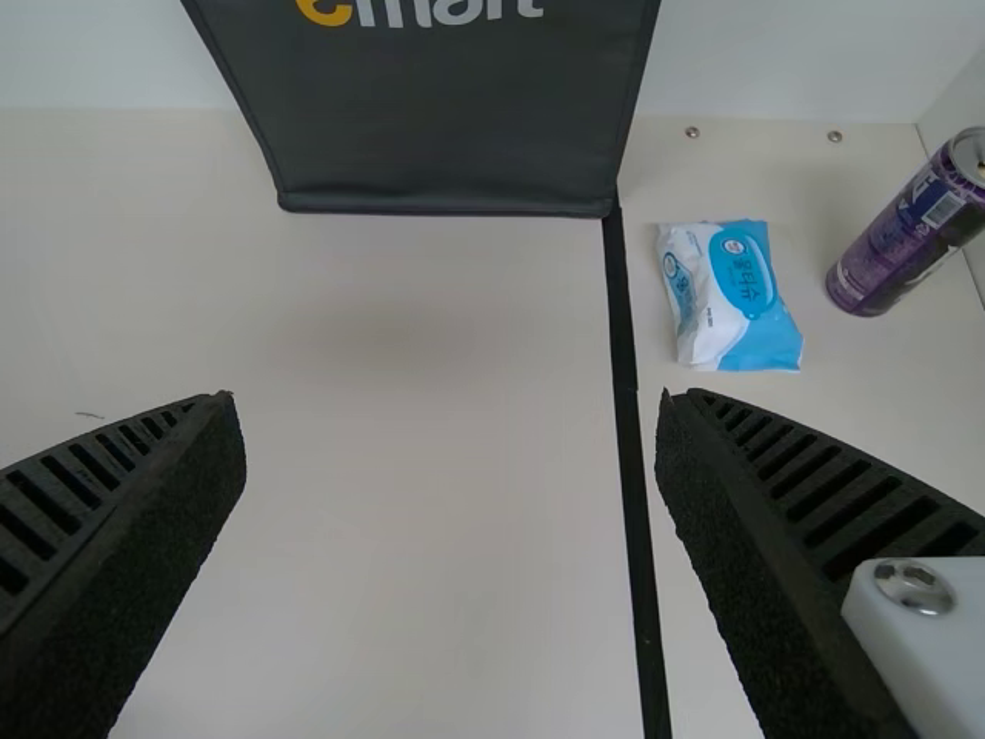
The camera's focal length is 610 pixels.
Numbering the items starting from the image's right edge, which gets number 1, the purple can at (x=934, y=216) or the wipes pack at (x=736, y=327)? The purple can
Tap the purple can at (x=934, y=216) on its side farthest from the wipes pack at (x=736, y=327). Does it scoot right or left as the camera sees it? Left
